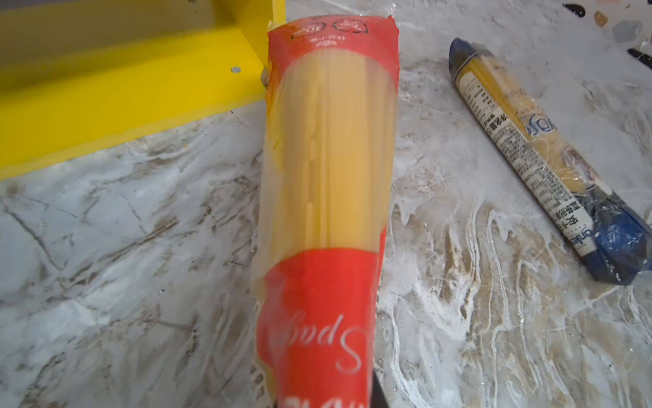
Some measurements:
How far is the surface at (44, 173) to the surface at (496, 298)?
38.5 cm

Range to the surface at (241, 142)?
28.8 cm

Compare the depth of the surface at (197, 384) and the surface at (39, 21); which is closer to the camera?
the surface at (197, 384)

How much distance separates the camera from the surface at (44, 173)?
25.3 cm

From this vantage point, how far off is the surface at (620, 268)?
22.4 cm

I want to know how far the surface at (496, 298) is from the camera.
23.3 cm

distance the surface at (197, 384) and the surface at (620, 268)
32.8 cm

